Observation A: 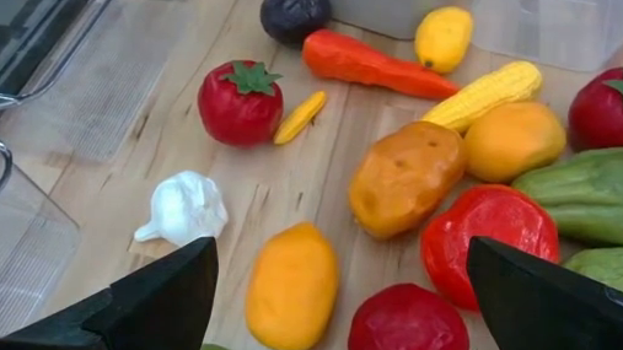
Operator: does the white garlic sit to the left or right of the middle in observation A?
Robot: Left
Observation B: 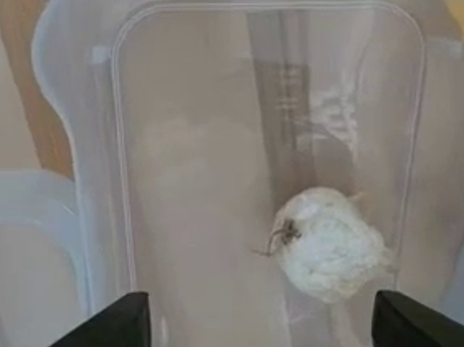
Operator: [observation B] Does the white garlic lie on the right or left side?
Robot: Right
